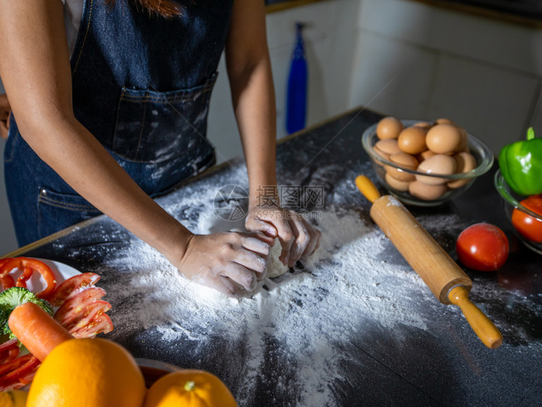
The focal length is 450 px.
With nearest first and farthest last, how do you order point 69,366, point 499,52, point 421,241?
1. point 69,366
2. point 421,241
3. point 499,52

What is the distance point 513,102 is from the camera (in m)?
2.27

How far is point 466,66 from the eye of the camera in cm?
235

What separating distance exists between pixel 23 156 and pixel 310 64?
1.94 m

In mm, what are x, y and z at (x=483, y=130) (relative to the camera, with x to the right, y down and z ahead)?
(1143, -390, 2436)

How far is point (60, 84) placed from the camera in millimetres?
734

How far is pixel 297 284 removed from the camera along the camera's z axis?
0.84 metres

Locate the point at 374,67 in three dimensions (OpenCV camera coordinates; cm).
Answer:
(63, -83, 277)

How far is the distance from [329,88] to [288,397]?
2458mm

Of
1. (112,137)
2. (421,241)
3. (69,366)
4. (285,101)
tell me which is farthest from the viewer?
(285,101)

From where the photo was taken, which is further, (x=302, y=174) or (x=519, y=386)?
(x=302, y=174)

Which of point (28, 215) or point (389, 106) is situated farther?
point (389, 106)

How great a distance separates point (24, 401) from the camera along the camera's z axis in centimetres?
42

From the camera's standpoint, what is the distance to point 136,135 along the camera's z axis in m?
1.02

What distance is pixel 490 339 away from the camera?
2.17ft

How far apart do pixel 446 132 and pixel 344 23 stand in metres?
1.87

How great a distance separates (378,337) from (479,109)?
2.02 metres

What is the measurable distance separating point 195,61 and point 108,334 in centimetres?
62

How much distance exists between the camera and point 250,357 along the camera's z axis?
0.69 m

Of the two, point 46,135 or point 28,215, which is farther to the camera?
point 28,215

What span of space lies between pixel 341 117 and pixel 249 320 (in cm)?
88

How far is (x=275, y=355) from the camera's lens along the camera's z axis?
700 mm

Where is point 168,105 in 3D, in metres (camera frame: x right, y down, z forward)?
(-0.23, -0.22, 1.02)
